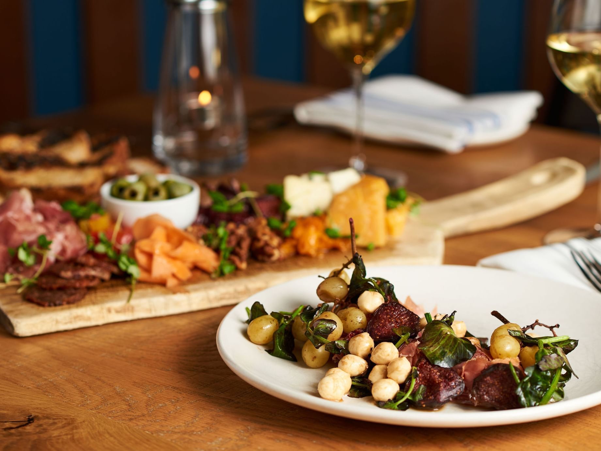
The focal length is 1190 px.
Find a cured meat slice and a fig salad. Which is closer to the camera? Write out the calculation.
Cured meat slice: pixel (65, 282), depth ≈ 83.9 cm
Fig salad: pixel (412, 349), depth ≈ 69.3 cm
Compare the depths: 69.3 < 83.9
Closer to the camera: fig salad
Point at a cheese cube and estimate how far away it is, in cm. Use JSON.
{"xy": [306, 194], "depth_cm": 94.8}
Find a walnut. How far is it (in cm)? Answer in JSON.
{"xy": [238, 244], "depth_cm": 90.4}
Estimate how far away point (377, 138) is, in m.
1.27
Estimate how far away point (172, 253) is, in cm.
85.8
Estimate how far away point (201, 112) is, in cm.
117.5
